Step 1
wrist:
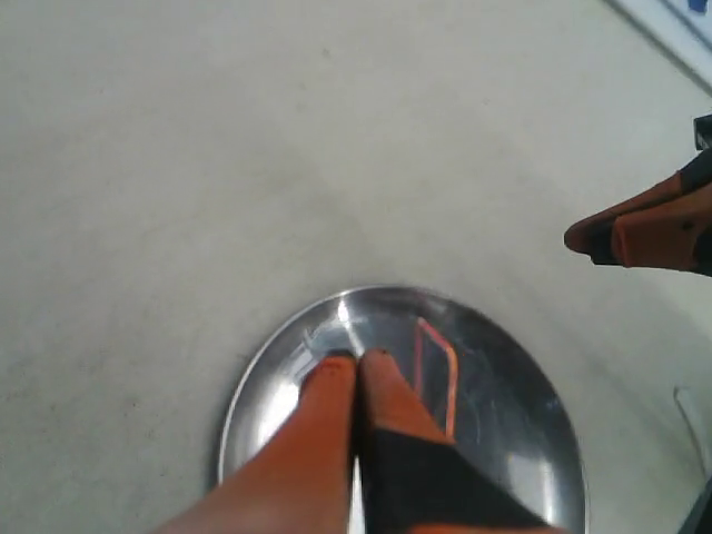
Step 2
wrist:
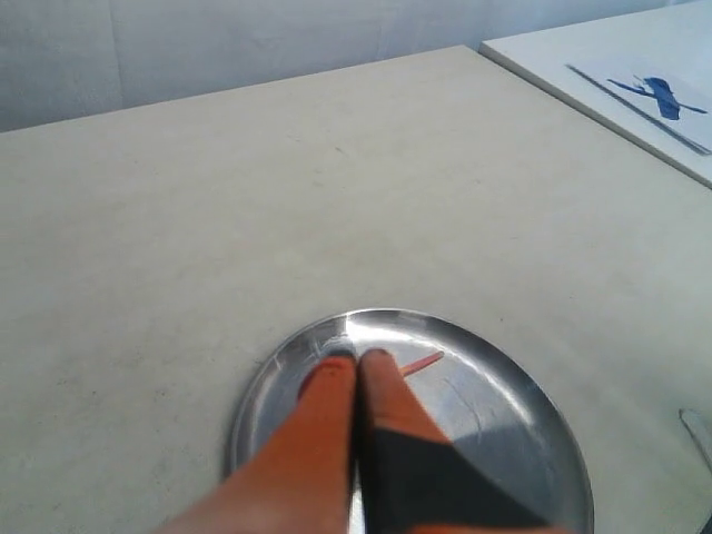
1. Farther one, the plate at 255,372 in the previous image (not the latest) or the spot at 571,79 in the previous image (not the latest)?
spot at 571,79 in the previous image (not the latest)
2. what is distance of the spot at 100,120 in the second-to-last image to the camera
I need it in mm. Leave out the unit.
481
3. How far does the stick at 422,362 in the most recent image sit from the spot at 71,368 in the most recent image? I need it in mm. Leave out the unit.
277
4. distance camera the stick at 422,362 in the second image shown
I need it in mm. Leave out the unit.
471
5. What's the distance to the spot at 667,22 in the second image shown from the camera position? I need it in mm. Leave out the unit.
1318
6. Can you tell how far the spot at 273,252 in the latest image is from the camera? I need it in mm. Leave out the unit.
543
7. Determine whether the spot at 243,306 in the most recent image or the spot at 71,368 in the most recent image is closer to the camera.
spot at 71,368 in the most recent image
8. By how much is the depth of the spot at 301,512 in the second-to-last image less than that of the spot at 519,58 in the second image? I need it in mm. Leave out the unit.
922
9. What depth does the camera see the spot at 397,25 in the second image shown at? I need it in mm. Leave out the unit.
1000
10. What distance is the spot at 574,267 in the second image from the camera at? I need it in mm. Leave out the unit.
599
